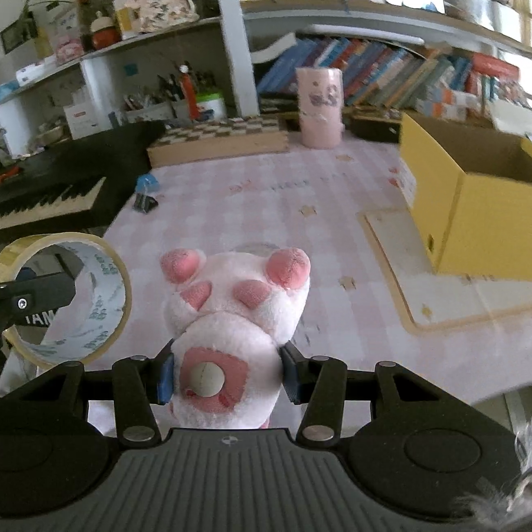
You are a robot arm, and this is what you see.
The pink plush paw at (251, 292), as compared with the tape roll, is found further to the right in the image.
The horizontal direction the wooden chessboard box at (235, 137) must move in the image to reach the pink tumbler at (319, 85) is right.
Sliding the pink tumbler over to the pink plush paw would move it in the image in this vertical direction: down.
Along the camera's depth axis, the wooden chessboard box at (235, 137) relative to the pink plush paw is farther.
Vertical direction in the photo, the wooden chessboard box at (235, 137) to the pink plush paw: down.
